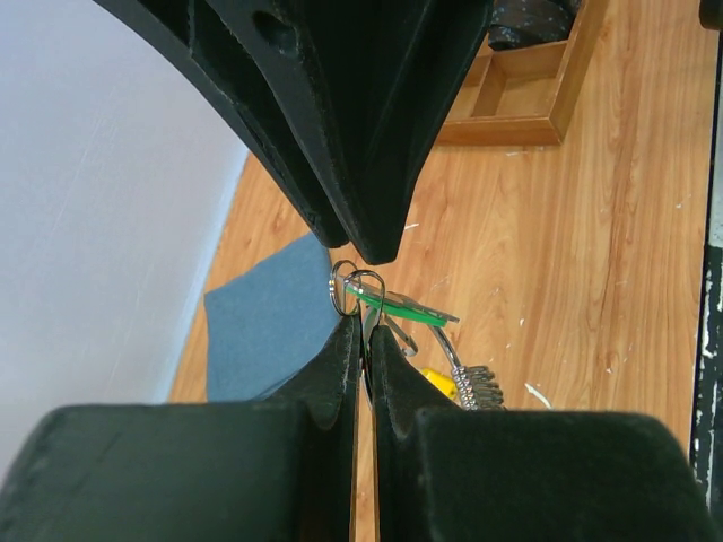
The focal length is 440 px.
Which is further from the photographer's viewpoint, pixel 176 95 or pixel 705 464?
pixel 176 95

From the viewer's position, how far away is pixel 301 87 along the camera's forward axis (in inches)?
3.52

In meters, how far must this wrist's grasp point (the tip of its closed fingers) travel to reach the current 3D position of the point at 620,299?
0.32

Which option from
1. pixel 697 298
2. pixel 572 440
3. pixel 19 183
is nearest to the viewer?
pixel 572 440

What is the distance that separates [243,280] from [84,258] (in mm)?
242

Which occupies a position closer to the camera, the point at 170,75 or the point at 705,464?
the point at 705,464

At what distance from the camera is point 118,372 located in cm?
70.6

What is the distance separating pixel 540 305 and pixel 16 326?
0.68 m

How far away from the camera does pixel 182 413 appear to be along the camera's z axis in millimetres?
33

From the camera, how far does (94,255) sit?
0.67 m

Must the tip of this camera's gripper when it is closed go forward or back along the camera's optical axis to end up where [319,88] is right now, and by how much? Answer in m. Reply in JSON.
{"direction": "back", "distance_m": 0.060}

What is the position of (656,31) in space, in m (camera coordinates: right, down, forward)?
(0.287, -0.243, 0.435)

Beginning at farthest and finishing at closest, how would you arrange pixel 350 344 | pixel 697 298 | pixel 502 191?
pixel 502 191 > pixel 697 298 > pixel 350 344

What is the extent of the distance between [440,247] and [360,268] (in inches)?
4.49

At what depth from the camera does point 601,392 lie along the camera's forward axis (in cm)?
36.4

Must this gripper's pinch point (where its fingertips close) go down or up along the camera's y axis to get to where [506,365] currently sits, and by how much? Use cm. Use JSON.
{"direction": "down", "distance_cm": 6.7}

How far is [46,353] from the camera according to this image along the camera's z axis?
2.071 ft

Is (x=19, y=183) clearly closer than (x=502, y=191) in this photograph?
No

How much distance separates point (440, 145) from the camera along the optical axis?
1.820 feet

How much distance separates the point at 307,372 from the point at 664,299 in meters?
0.37

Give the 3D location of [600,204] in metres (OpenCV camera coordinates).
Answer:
(0.219, -0.066, 0.413)

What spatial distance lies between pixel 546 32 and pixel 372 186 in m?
0.43

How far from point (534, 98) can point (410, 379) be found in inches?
19.23

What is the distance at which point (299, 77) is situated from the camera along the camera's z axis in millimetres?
87

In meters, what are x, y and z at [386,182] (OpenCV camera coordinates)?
(0.005, -0.026, 0.125)

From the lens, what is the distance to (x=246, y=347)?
2.061ft

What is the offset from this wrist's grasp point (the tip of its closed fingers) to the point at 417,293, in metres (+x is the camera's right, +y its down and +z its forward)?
(0.056, 0.002, 0.357)
